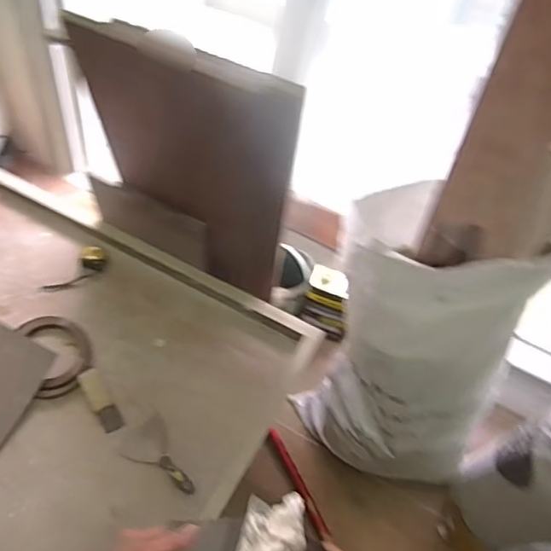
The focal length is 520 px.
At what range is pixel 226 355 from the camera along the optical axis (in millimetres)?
1329

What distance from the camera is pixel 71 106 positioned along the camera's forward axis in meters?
1.885

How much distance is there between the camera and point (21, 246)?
55.68 inches

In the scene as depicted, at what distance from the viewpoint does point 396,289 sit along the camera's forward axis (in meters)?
1.138

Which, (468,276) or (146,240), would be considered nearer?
(468,276)

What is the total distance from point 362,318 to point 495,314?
0.257 m

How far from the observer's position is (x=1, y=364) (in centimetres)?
116.6

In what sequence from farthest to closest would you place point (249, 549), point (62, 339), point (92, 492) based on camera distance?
point (62, 339) > point (92, 492) > point (249, 549)

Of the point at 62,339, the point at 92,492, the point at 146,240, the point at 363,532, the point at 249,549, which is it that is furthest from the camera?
the point at 363,532

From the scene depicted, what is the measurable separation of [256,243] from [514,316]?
0.540 m

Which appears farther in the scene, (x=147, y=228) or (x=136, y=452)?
(x=147, y=228)

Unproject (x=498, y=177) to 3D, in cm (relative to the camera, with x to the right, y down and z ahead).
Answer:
(41.9, -17.5, 122.6)

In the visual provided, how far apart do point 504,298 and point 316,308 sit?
64.4 centimetres

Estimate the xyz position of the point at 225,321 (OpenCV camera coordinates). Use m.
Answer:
(-0.138, 0.128, 1.383)

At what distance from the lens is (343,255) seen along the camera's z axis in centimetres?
128.8

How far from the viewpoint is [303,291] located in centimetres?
167.5

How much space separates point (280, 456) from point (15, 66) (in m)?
1.539

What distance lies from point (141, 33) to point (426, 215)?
0.745 meters

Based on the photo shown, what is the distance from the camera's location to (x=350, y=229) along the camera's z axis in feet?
4.092

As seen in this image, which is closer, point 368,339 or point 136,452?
point 136,452

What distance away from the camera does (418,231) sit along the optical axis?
4.351ft

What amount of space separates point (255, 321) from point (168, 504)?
520 mm

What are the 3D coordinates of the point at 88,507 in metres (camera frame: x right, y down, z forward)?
(-0.408, 0.514, 1.035)
